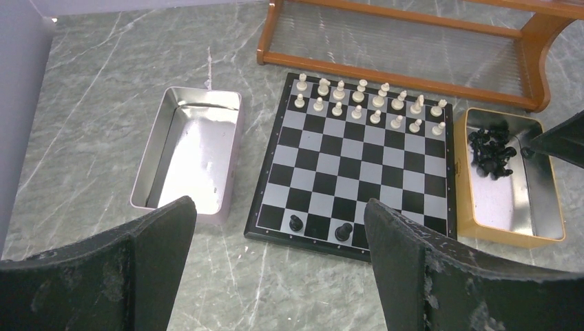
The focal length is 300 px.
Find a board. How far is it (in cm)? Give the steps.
Location: (341, 161)
Opposite edges: (266, 153), (454, 191)
Size in pixels = √((454 − 266)² + (191 − 153)²) = 192 px
Actual size ≈ 27.8 cm
Distance from the camera = focal length × actual size / size in pixels = 300 × 27.8 / 192 = 43.4 cm
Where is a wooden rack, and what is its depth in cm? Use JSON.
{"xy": [558, 13], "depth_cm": 40.1}
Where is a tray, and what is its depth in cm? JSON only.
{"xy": [189, 158], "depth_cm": 44.8}
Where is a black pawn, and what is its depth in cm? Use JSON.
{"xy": [343, 230], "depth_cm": 36.6}
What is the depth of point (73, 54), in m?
0.526
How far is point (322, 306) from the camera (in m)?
0.369
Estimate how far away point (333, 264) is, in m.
0.392
